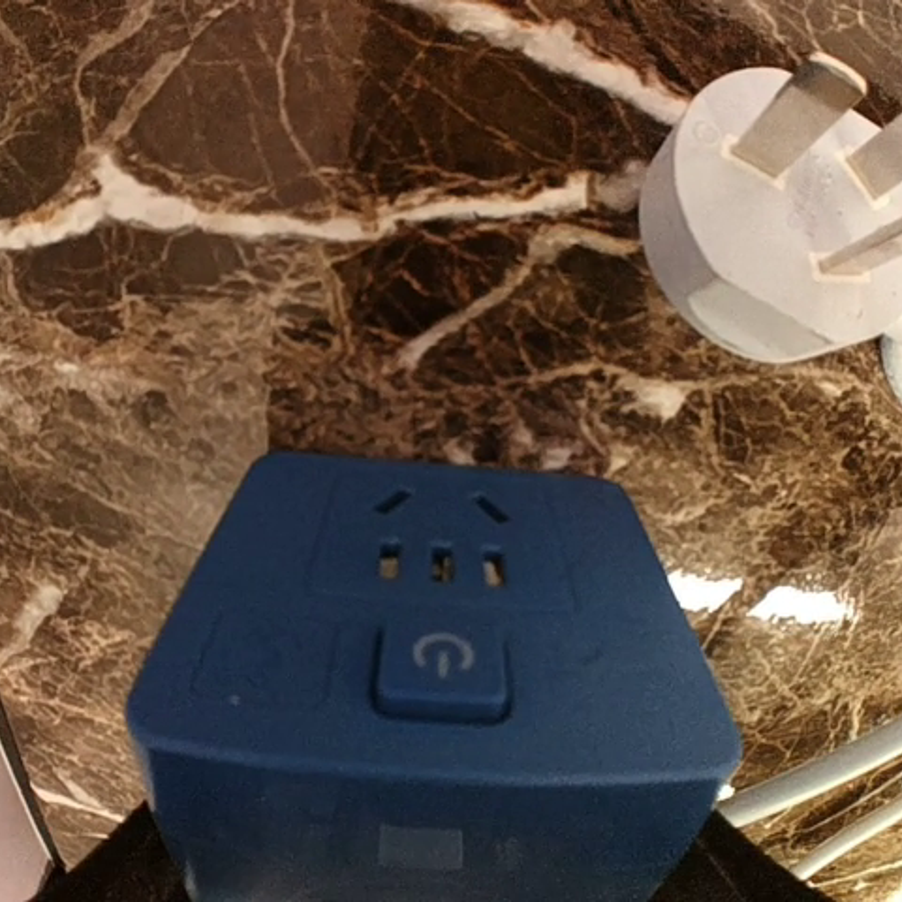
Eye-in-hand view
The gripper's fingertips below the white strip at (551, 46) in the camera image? yes
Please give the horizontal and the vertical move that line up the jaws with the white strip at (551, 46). right 16 millimetres, up 107 millimetres
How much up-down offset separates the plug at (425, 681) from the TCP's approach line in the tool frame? up 47 millimetres
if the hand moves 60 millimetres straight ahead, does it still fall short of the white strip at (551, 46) no
